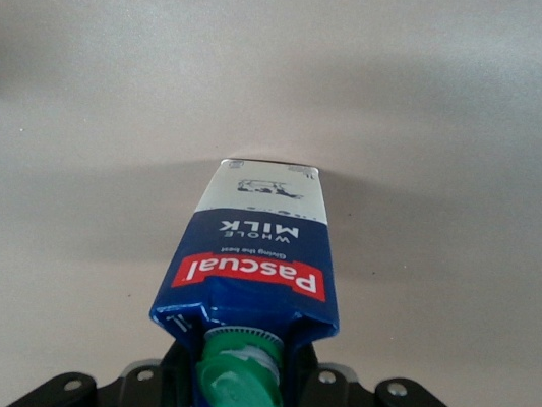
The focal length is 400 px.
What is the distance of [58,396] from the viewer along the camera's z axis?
103 mm

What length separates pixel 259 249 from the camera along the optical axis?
0.16 m

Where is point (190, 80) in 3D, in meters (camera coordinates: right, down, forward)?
(-0.058, -0.089, 0.286)

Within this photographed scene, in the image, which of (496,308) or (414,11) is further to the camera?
(496,308)

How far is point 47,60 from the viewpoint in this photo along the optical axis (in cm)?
28.4

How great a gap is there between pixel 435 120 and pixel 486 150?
47 millimetres

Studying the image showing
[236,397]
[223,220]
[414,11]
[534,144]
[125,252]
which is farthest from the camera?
[125,252]

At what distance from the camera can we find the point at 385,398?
105 mm

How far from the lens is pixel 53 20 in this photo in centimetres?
27.5

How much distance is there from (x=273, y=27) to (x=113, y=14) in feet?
0.36

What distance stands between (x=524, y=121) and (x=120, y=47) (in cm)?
29.7

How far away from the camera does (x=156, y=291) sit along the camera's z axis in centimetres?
34.6

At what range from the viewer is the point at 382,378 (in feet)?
1.22

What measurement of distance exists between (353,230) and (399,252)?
1.74 inches

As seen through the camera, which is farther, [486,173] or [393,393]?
[486,173]

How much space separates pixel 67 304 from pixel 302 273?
28.8cm

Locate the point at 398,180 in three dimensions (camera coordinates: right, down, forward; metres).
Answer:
(0.099, -0.018, 0.306)

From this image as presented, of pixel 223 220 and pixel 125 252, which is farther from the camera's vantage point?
pixel 125 252

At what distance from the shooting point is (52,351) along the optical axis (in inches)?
14.63

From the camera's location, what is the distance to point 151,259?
336 millimetres

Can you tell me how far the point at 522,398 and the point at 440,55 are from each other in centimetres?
33.1

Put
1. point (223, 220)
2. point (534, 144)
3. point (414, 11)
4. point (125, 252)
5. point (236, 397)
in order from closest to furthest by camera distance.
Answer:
point (236, 397) → point (223, 220) → point (414, 11) → point (534, 144) → point (125, 252)

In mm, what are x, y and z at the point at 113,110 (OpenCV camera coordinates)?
(-118, -69, 294)
